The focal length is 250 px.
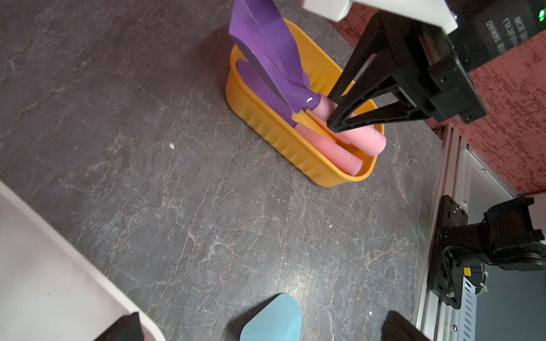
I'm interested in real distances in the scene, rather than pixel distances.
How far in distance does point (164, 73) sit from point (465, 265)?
58.0cm

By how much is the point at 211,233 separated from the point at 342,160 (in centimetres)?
19.1

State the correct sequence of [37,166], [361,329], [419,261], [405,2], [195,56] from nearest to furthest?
[405,2], [37,166], [361,329], [195,56], [419,261]

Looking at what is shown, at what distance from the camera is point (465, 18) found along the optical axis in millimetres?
161

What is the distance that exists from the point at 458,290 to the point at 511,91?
0.411m

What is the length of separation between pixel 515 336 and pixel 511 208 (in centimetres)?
28.3

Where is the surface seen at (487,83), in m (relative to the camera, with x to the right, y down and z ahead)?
(0.457, -0.173, 0.573)

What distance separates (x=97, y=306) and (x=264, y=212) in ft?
0.658

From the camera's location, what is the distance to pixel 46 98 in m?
0.257

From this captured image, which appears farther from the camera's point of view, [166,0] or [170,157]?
[166,0]

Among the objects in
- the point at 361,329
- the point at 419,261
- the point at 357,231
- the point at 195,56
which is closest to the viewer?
the point at 361,329

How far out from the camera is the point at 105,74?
0.975 feet

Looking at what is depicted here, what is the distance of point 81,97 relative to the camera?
274mm

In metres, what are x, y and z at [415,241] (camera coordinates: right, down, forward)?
(0.253, 0.120, 0.454)

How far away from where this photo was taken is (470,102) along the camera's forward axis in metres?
0.171

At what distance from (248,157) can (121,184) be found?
0.161 metres

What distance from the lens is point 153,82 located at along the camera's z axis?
32.3cm

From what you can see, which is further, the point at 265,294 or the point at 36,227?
the point at 265,294

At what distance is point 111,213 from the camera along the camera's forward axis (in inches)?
9.75

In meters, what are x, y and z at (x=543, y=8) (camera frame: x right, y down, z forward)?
(0.146, -0.082, 0.149)

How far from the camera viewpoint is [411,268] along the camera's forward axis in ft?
1.395

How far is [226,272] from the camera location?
28.1 cm

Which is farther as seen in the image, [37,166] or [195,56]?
[195,56]
